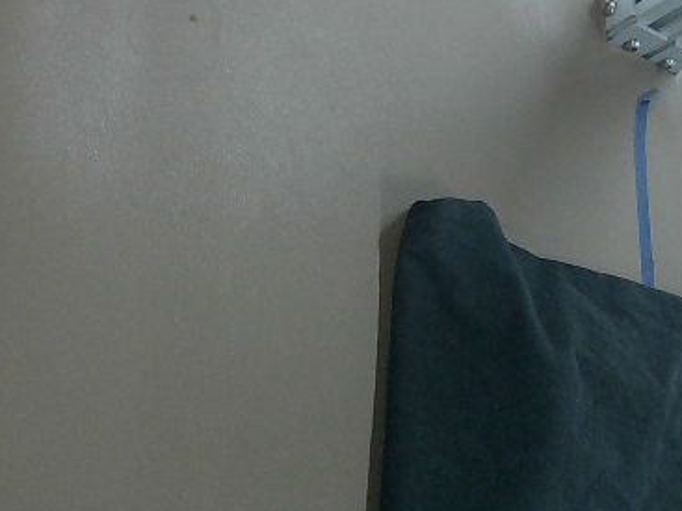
Tell me how far into the scene the point at [101, 275] sits, measured from the camera. (Unit: cm) Number only.
Answer: 31.3
Now find how far the point at [101, 275] is from the point at [498, 474]. (Unit: cm) Number only.
Answer: 18.5
From this vantage point, how far off is the point at [197, 112], in cm? Number only.
Answer: 35.2
Estimate depth: the point at [601, 485]. (Unit: cm) Number only.
Answer: 40.0
Give the 3D distance separating the point at [207, 116] and the point at [601, 485]. (Unit: cm) Number only.
Answer: 24.6
Need depth of the point at [207, 116] from the camera. (Unit: cm) Number only.
Answer: 35.5
Not the pixel distance, the real one: how far is the point at [197, 112] from the point at [485, 448], in cm? Number only.
Answer: 18.7
